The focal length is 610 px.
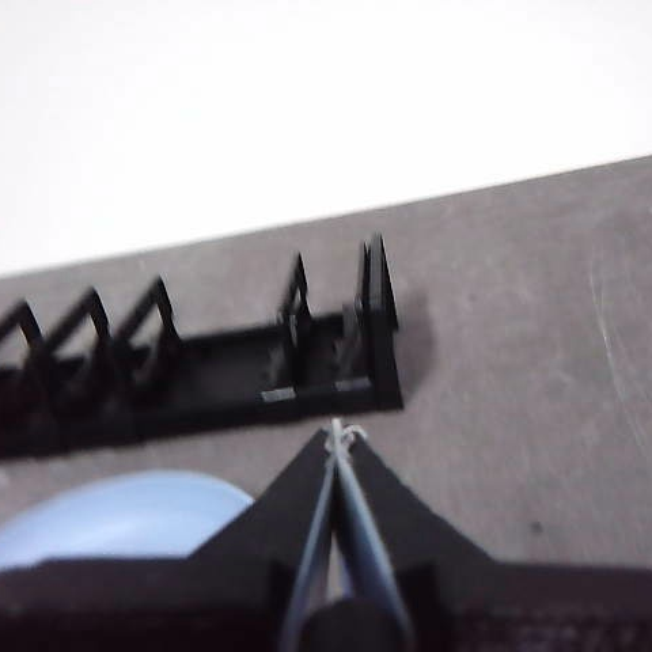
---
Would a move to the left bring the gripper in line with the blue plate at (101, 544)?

yes

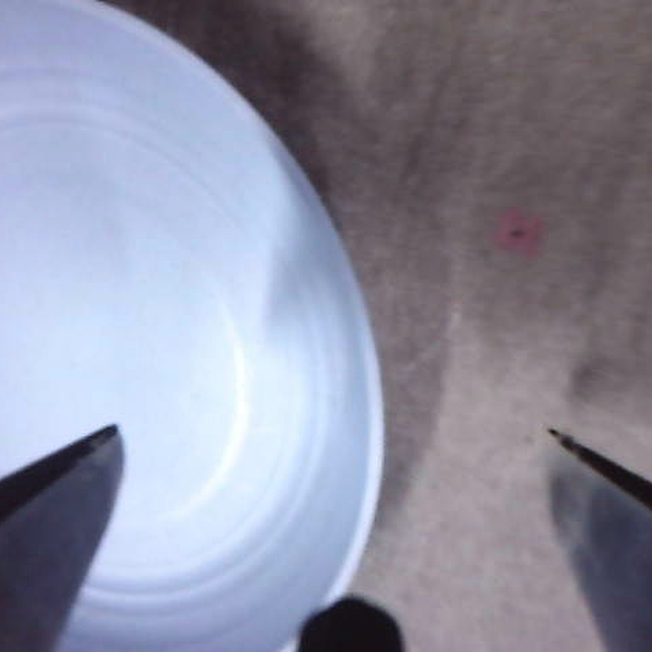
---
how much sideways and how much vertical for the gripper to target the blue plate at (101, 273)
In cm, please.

7.2 cm to the left, 2.0 cm up

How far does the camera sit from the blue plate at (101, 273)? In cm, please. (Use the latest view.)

18.3 cm

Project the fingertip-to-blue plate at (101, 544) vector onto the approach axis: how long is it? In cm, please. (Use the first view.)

15.1 cm

